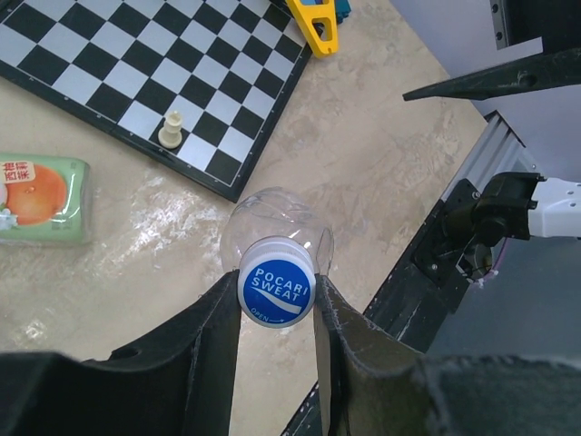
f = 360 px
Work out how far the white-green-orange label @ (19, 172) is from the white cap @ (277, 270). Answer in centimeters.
28.0 cm.
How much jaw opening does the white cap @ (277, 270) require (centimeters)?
2.9 cm.
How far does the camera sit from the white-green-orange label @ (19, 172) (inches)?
11.5 in.
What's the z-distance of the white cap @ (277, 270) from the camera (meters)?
0.132 m.
